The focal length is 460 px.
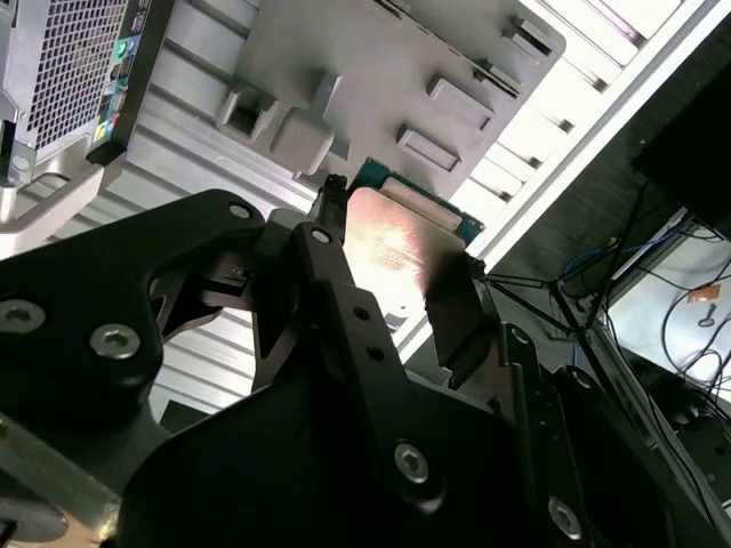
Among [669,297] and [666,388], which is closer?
[669,297]

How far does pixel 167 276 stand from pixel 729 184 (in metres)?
1.261

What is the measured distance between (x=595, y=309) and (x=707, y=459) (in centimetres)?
104.1

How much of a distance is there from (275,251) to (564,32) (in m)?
0.354

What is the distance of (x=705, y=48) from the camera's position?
109.9 cm

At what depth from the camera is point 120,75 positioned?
34.0 centimetres

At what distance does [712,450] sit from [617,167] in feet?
3.944

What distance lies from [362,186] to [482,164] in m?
0.307

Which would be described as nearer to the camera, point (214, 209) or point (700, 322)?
point (214, 209)

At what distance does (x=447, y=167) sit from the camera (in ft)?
1.308

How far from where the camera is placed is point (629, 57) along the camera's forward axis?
360 mm

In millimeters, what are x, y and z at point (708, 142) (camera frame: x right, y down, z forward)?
(832, -313, 1080)

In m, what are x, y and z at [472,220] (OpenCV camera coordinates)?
(0.035, -0.016, 0.145)

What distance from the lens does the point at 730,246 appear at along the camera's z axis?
125.3 cm

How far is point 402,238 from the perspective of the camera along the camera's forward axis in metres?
0.145

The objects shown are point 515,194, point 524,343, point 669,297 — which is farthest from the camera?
point 669,297

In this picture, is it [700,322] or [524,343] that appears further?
[700,322]

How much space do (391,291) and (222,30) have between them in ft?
0.998

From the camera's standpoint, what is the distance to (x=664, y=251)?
126.8 cm

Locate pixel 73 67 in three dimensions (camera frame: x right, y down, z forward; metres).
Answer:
(-0.176, -0.124, 0.271)

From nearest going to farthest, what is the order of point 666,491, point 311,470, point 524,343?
point 311,470 → point 666,491 → point 524,343

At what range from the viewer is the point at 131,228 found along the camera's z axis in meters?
0.084

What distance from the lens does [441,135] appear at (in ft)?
1.281
